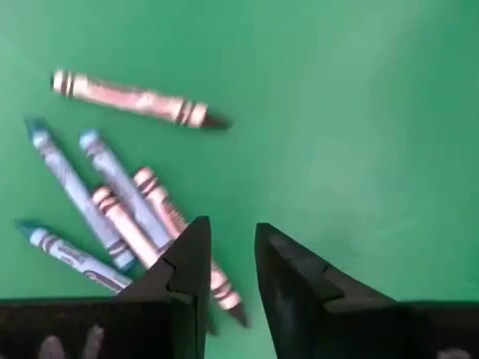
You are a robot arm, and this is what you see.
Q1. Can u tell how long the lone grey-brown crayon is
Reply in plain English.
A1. 9.2 cm.

